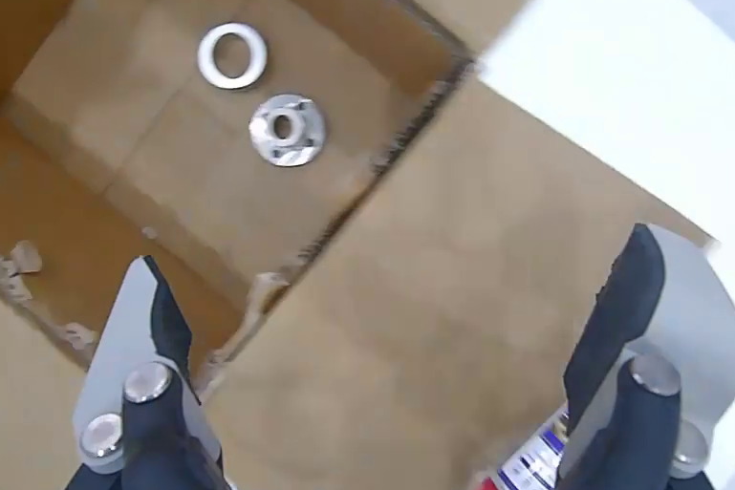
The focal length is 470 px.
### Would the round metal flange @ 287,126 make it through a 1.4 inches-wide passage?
No.

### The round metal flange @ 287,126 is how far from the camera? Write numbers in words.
Fourteen inches.

